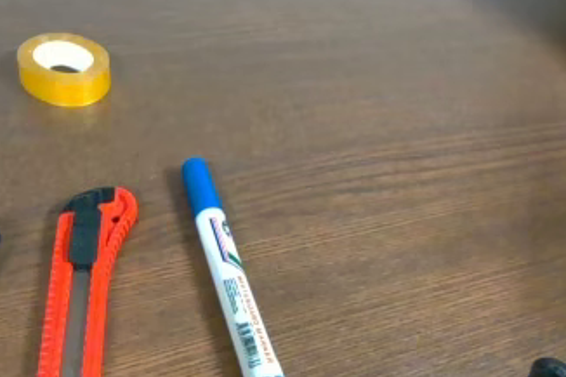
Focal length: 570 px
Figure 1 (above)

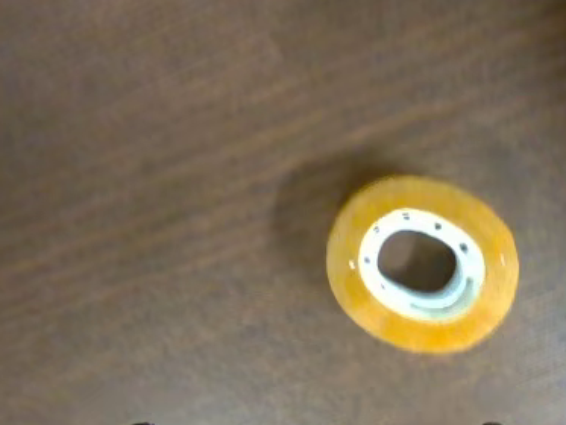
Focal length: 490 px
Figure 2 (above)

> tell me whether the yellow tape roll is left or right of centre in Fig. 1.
left
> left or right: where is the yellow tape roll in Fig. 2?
right
